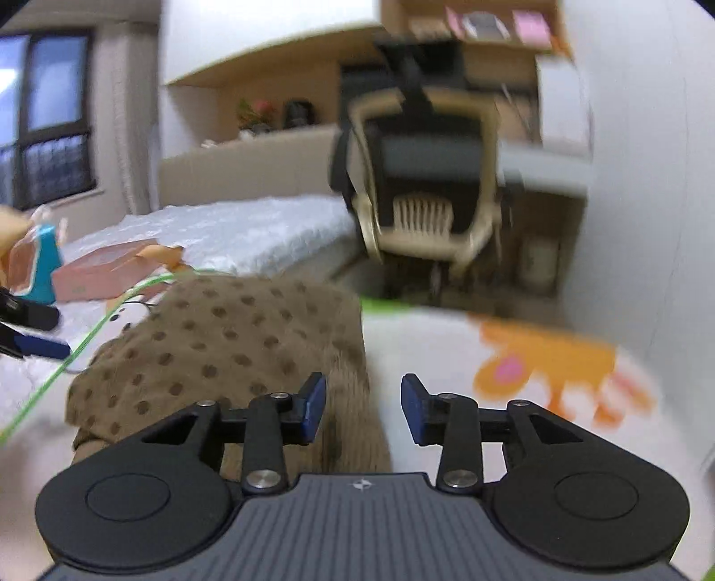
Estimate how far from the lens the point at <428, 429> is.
3.6 inches
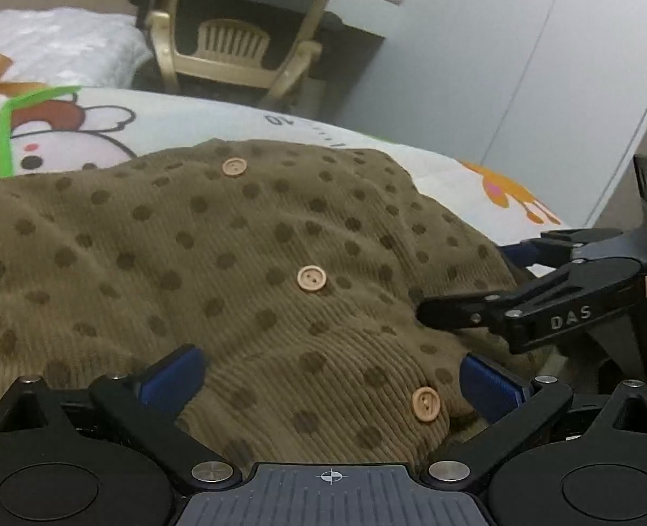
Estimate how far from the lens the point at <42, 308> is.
4.8 inches
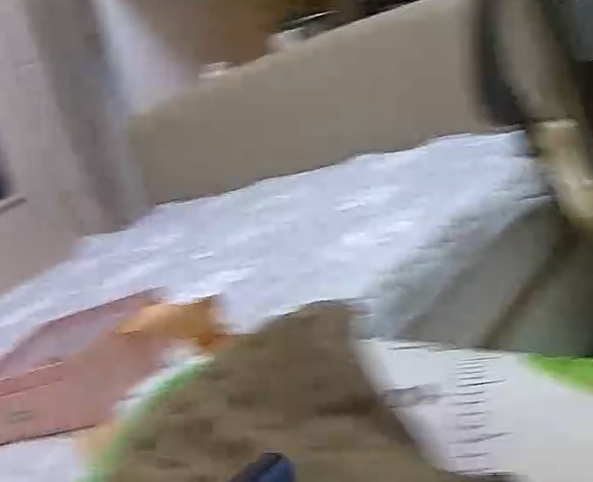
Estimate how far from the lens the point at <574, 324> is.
42.6 inches
